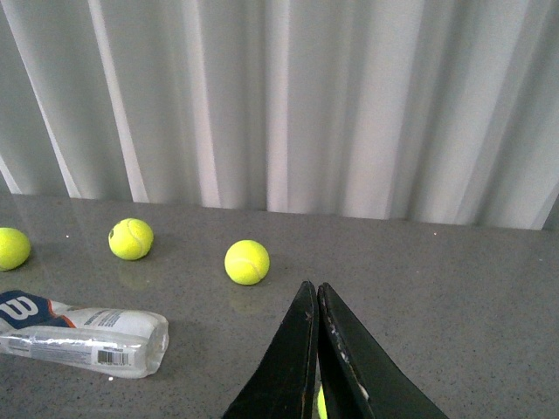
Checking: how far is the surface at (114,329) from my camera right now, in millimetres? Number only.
383
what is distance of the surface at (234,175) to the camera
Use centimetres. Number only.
70.2
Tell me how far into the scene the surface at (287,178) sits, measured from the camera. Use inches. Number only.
27.1
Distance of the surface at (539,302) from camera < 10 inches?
No.
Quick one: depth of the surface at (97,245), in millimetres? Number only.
616
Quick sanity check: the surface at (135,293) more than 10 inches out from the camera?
Yes.
